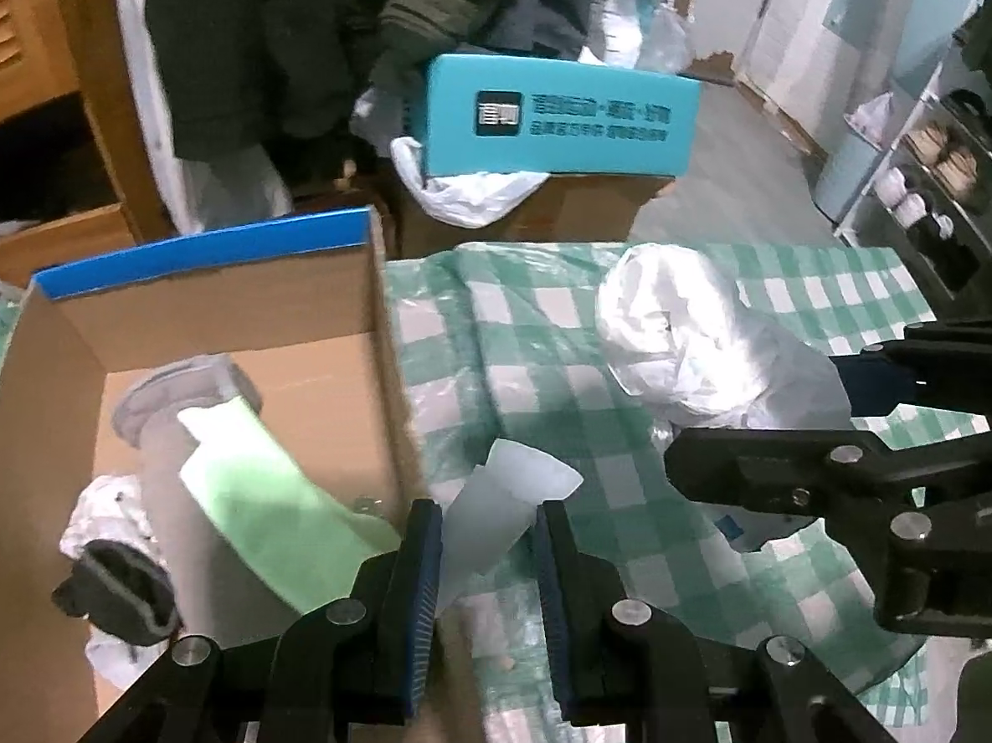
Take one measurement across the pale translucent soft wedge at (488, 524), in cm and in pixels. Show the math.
Physical span: about 2.0 cm
Opposite edges: (457, 493), (512, 548)
Span in the image = sqrt((512 - 457)^2 + (548 - 493)^2) = 78 px
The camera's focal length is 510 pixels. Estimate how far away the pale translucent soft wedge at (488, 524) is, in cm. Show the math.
Distance = focal length * physical span / span in the image = 510 * 2.0 / 78 = 13.1 cm
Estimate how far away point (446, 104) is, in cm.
47.3
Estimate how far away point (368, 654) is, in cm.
7.3
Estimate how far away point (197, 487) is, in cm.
21.0
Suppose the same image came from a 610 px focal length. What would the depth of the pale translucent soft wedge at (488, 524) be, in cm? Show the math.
Distance = focal length * physical span / span in the image = 610 * 2.0 / 78 = 15.6 cm
